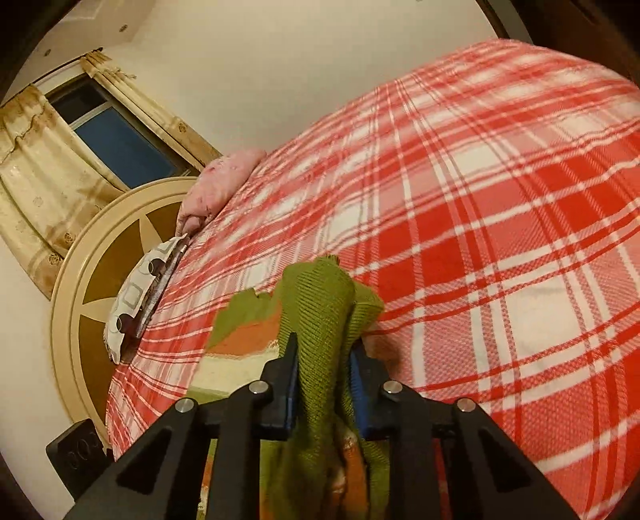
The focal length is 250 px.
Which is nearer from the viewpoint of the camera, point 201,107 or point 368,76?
point 368,76

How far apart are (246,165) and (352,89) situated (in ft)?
2.702

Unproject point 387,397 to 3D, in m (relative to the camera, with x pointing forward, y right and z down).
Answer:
(0.072, 0.021, 0.040)

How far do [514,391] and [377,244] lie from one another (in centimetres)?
16.4

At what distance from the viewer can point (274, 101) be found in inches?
50.43

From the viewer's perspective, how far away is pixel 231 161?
116.8 centimetres

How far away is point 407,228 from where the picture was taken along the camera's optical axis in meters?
0.201

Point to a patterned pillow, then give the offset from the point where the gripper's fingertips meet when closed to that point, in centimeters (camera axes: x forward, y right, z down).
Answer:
[135,296], offset (60.7, -71.4, 4.2)

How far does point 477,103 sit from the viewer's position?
250 mm

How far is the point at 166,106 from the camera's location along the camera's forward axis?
1.218 metres

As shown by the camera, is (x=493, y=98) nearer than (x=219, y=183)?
Yes

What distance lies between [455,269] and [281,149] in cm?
106.4

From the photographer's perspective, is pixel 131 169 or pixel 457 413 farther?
pixel 131 169

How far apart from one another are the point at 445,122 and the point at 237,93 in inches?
61.48

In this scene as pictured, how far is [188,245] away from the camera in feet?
3.211

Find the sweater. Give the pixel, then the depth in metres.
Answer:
(320,303), 0.107 metres

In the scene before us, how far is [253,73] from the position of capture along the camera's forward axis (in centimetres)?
111.3

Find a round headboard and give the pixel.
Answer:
[92,288]

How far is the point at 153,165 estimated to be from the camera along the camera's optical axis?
4.214 ft

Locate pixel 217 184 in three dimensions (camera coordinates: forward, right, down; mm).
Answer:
(1029, -498, -429)
